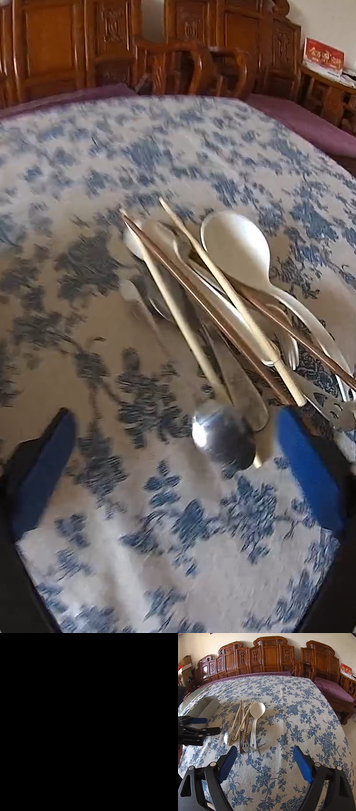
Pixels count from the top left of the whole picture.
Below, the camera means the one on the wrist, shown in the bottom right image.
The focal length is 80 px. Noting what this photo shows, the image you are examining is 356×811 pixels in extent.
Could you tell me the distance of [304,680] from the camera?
53.7 centimetres

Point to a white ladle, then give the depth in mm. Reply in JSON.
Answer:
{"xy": [257, 711], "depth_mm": 287}

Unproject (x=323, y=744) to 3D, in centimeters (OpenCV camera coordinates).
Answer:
(16.0, 6.3, 19.4)

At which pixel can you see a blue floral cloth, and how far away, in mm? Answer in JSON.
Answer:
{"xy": [300, 722], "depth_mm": 258}

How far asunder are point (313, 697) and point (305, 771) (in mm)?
397

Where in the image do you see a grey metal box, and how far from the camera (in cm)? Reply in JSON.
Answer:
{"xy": [207, 709], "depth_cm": 28.4}

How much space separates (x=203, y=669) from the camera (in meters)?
1.17

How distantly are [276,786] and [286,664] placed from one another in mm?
1359

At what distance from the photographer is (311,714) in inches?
11.06

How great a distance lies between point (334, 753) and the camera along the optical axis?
169 mm

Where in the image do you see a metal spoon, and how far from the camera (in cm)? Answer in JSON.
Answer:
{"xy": [227, 737], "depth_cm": 23.1}

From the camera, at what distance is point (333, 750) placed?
176 mm

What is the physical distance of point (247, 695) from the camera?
0.40 m

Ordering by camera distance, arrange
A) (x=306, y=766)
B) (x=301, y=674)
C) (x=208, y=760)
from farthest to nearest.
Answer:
1. (x=301, y=674)
2. (x=208, y=760)
3. (x=306, y=766)

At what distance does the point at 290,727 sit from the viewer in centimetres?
24.6

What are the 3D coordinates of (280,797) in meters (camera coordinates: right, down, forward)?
(0.029, 0.154, 0.120)

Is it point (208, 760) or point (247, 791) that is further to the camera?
point (208, 760)

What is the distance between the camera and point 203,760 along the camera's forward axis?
0.18m

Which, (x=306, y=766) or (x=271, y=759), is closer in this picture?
(x=306, y=766)

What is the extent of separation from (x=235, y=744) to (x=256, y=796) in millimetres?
146

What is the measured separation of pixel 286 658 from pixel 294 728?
1.22 meters
